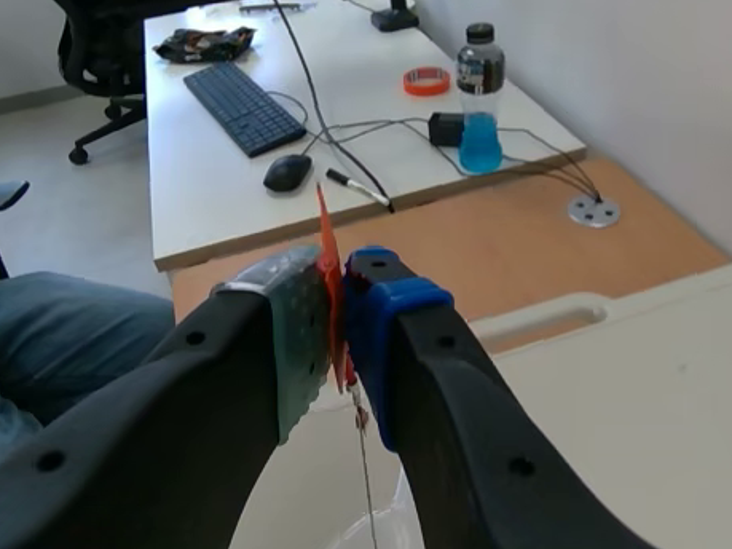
the white desk seen at (200, 177) depth value	1.044 m
camera-to-black keyboard seen at (244, 109) distance	1.183 m
the black keyboard seen at (244, 109)–the handle seen at (327, 268) distance	1.127 m
camera-to-bottle seen at (477, 99) distance	0.904 m
depth separation the spot at pixel (262, 422) to the spot at pixel (587, 128)	0.914 m
